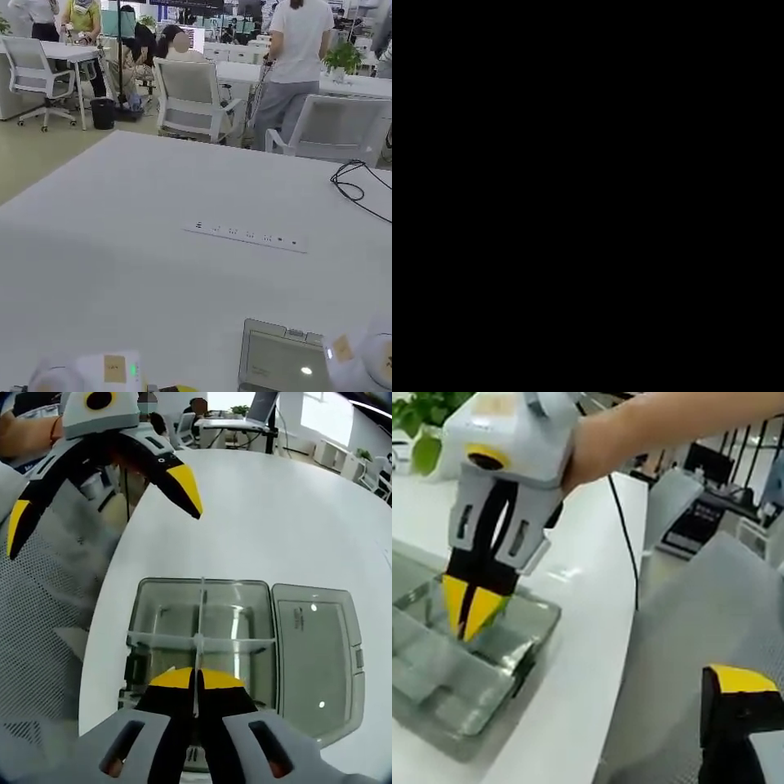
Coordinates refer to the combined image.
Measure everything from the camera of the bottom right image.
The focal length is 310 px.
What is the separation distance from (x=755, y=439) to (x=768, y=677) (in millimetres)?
5773

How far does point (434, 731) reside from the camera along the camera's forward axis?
7.16 inches

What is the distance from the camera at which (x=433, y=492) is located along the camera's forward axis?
558 millimetres

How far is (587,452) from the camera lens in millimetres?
218

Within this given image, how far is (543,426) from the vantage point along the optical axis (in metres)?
0.15

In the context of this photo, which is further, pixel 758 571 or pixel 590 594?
pixel 590 594

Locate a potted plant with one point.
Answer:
(426, 410)

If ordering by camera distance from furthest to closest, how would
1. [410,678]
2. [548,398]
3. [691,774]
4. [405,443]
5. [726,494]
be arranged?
[726,494] → [405,443] → [410,678] → [691,774] → [548,398]

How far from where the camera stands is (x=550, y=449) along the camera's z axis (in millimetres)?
166

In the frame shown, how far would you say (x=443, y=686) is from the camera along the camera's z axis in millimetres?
217

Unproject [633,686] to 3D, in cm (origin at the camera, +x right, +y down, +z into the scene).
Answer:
(5.1, 10.4, 31.1)

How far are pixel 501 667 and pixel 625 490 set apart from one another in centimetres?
114.3

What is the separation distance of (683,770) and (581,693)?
0.393 feet

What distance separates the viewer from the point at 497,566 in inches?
8.16

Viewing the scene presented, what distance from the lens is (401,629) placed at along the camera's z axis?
0.676 ft

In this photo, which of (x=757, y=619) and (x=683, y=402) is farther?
(x=757, y=619)

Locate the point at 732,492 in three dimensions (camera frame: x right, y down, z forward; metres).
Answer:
(1.606, -0.937, 2.945)

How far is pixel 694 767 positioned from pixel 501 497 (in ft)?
0.80
